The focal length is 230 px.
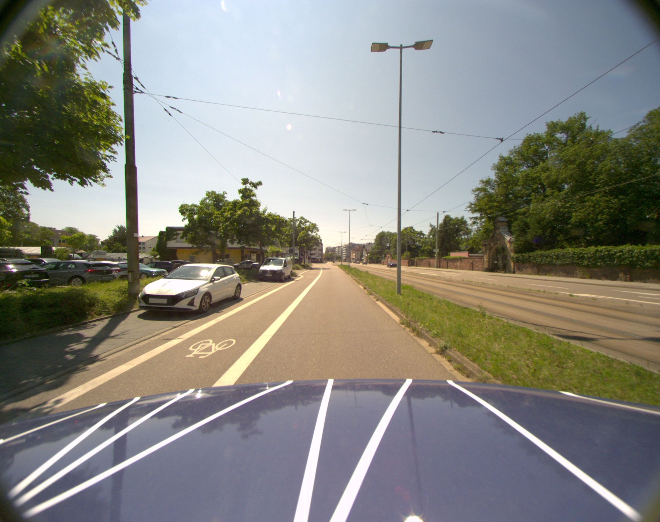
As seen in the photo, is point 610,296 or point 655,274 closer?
point 610,296

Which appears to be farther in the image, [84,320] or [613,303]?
[613,303]

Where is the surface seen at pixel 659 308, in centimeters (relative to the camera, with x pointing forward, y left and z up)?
(820, -1160, -159)

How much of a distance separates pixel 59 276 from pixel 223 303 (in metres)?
10.6

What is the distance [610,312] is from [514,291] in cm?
474

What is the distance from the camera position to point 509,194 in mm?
29156

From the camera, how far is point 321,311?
7.58 m

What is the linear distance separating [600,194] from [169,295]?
3024 cm

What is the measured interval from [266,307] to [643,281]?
2353cm

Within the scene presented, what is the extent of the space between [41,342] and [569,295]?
58.8 ft

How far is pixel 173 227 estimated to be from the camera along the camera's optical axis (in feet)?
126

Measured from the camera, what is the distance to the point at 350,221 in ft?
128

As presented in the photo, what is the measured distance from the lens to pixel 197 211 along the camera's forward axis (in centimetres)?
2555

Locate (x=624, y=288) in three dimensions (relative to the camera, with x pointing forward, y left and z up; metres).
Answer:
(12.93, -16.36, -1.42)

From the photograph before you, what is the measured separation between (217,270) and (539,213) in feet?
98.9

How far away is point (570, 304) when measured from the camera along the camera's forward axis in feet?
29.0

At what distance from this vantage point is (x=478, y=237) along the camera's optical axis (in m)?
37.2

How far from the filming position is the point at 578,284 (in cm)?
1523

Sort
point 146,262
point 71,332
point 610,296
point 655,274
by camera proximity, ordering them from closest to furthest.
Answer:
point 71,332, point 610,296, point 655,274, point 146,262

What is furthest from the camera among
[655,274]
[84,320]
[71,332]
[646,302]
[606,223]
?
[606,223]

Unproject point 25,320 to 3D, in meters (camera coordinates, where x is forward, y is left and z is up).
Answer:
(5.10, 6.72, -1.25)

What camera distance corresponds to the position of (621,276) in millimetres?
16079

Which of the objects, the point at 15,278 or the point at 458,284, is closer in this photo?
the point at 15,278
